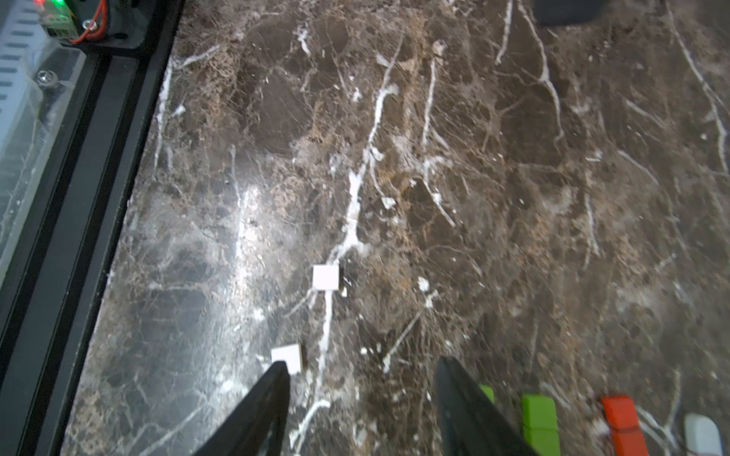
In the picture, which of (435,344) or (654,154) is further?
(654,154)

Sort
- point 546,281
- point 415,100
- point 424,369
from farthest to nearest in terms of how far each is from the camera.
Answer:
point 415,100 > point 546,281 > point 424,369

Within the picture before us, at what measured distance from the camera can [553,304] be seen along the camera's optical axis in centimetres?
19.1

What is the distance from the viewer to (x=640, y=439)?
16.7 cm

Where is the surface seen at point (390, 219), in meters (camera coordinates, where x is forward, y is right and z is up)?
(0.197, 0.020, 0.005)

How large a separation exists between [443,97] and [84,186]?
28.7 centimetres

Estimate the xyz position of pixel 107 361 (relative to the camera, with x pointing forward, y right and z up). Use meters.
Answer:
(0.163, -0.165, -0.080)

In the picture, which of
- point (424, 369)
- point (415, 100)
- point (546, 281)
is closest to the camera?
point (424, 369)

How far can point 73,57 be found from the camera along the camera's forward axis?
0.672 feet

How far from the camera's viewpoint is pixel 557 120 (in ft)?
0.75

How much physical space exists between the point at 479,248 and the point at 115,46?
322 millimetres

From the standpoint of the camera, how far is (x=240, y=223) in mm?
189

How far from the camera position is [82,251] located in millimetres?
175

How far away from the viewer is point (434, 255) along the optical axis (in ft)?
0.63

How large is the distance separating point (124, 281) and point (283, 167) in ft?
0.43

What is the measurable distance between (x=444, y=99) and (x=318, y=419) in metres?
0.25

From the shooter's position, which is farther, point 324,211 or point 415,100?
point 415,100

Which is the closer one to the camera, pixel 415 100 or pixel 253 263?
pixel 253 263

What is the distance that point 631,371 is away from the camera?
18.4 centimetres

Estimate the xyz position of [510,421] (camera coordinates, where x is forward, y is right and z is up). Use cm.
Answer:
(17.1, 9.8, -12.2)

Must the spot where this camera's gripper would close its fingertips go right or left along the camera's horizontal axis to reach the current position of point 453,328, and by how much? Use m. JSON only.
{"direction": "right", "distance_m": 0.063}

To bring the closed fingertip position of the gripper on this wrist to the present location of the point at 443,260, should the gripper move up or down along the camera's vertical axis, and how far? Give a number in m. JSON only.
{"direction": "up", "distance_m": 0.027}

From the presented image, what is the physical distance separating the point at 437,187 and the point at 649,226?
181 mm

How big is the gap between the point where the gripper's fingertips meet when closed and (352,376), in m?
0.09

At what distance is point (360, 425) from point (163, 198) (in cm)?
20.4

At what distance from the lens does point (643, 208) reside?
8.48 inches

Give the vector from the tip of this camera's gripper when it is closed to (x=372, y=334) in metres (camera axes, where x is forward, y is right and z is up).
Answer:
(0.082, 0.005, -0.019)
